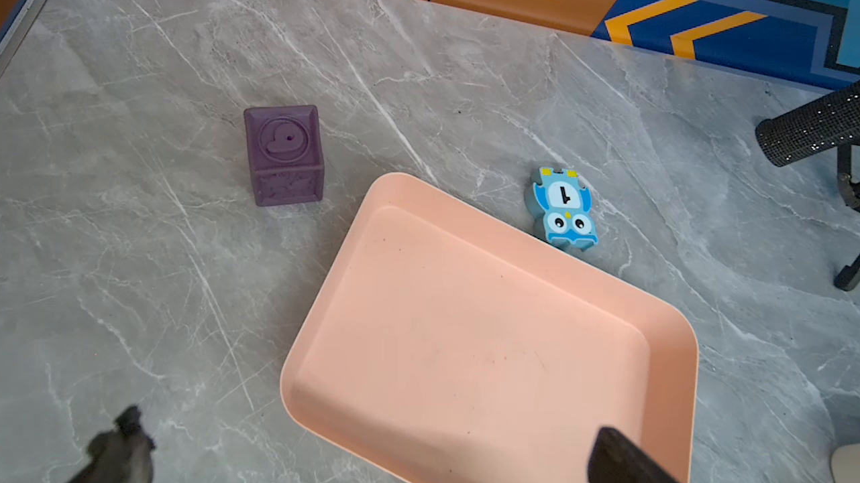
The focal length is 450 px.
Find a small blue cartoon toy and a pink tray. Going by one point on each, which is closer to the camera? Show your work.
Small blue cartoon toy: at (560, 200), depth ≈ 39.2 cm
Pink tray: at (471, 351), depth ≈ 34.5 cm
Depths: 34.5 < 39.2
Closer to the camera: pink tray
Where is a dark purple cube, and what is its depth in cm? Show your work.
Pixel: (283, 130)
Opposite edges: (248, 158), (320, 150)
Size in the image = √((320 - 248)² + (158 - 150)²) = 72 px
Real size ≈ 5.3 cm
Depth = focal length × real size / size in the image = 450 × 5.3 / 72 = 33.1 cm
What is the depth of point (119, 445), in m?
0.08
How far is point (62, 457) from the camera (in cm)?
28.0
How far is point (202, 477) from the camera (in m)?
0.29
